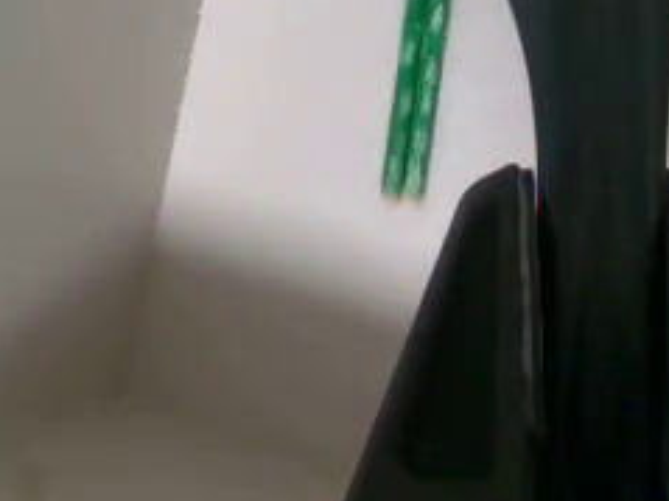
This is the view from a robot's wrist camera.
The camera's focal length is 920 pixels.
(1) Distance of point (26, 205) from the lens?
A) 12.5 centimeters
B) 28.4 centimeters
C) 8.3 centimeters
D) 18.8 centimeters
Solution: B
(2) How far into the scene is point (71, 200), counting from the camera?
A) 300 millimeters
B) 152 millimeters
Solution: A
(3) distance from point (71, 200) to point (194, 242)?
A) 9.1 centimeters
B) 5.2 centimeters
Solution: B
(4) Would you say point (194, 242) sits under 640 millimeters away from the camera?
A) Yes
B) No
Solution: A
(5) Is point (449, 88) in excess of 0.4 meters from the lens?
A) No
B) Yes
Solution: A
